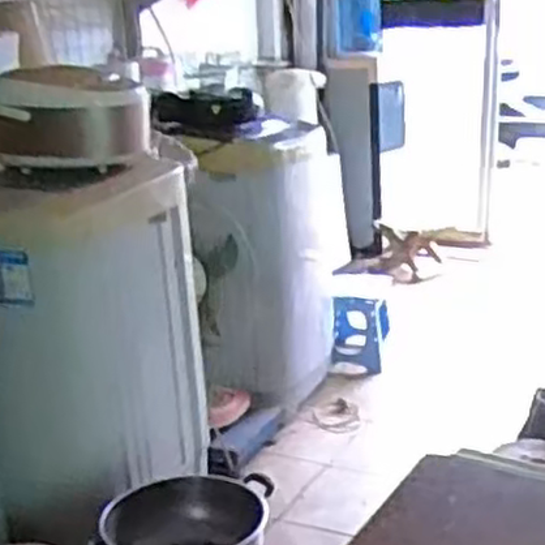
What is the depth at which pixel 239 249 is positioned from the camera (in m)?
2.302

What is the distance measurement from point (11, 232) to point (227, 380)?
881 millimetres

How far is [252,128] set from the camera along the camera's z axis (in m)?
2.775

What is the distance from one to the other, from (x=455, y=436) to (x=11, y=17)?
64.13 inches

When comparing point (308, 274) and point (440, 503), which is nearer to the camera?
point (440, 503)

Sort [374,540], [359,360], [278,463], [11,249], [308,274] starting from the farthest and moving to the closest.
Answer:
[359,360]
[308,274]
[278,463]
[11,249]
[374,540]

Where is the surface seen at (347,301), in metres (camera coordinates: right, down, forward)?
(0.246, 0.097, 2.975)

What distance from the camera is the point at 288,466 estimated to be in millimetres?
2337

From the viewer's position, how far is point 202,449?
2094 millimetres

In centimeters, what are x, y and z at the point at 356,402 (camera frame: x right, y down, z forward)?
(25.2, 38.9, 270.0)

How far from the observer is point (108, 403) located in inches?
69.89

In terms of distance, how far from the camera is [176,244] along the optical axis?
1930mm

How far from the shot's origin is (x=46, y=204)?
1.697m

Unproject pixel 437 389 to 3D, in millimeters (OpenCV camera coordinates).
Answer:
(519, 367, 2831)

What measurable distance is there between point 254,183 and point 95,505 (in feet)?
3.096

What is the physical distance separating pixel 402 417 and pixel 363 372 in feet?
1.076

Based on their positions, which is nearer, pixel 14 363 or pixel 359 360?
pixel 14 363

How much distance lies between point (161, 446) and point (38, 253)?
494 millimetres

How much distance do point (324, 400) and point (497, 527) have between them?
81.49 inches

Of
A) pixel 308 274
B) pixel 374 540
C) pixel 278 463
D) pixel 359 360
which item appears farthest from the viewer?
pixel 359 360

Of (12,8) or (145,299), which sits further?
(12,8)

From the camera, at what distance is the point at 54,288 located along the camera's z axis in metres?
1.710

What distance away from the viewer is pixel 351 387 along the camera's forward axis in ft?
9.191
